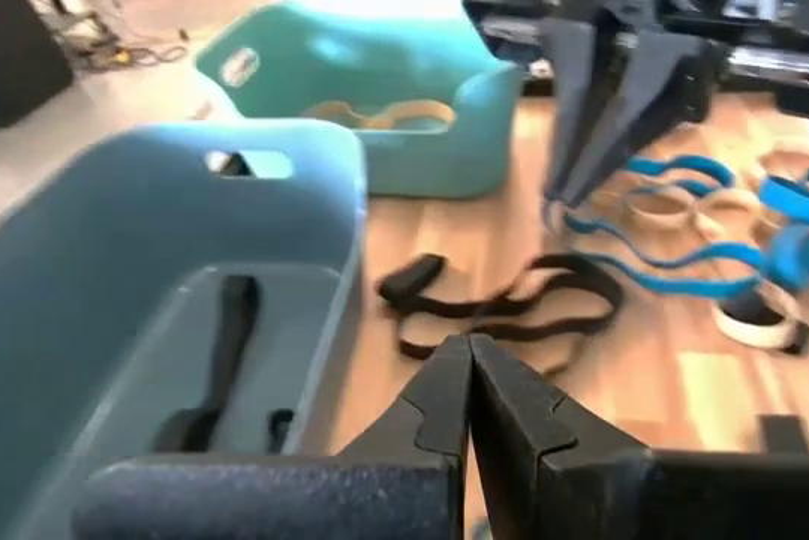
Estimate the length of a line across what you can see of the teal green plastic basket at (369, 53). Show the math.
True size ≈ 24.0 cm
Opposite edges: (210, 99), (516, 99)
Size in pixels = 516 − 210 = 306 px
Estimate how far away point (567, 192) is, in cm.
22.1
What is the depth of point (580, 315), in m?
0.325
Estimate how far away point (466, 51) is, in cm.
48.4
